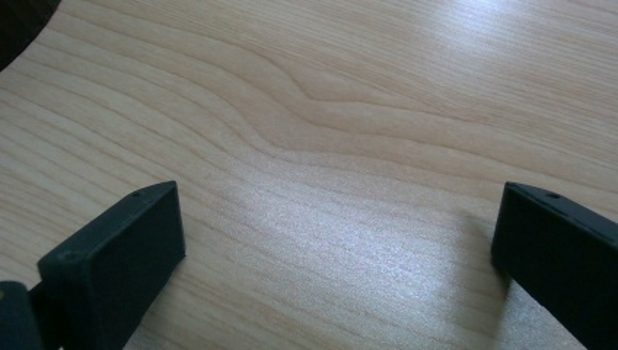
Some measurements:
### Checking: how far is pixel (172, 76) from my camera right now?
Depth: 0.127m.

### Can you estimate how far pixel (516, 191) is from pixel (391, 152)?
Best guess: 0.042m.

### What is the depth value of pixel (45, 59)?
It's 0.132m away.

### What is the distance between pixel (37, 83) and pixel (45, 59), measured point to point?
About 0.013m apart.

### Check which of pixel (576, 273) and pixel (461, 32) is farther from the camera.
Pixel (461, 32) is more distant.

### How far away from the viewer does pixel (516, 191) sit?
Depth: 0.077m.

